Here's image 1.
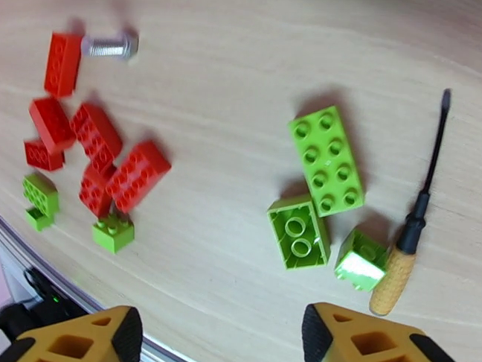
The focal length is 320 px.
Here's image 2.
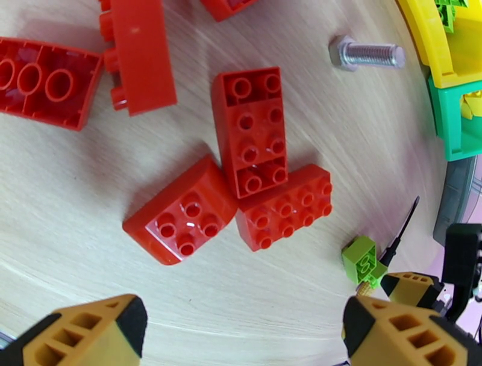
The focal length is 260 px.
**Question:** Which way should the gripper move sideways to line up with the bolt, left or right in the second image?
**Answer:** Right.

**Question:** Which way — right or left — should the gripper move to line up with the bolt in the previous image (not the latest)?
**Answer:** Left.

